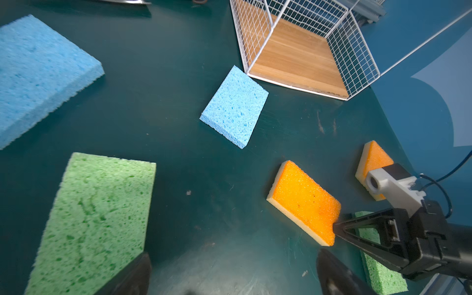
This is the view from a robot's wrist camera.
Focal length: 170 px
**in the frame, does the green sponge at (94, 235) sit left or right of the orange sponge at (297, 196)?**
left

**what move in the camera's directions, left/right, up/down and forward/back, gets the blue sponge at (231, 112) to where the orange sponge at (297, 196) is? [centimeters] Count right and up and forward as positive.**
(+9.5, -11.3, +0.1)

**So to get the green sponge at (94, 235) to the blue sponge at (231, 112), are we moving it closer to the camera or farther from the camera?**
farther

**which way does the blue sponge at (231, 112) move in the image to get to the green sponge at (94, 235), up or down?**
down

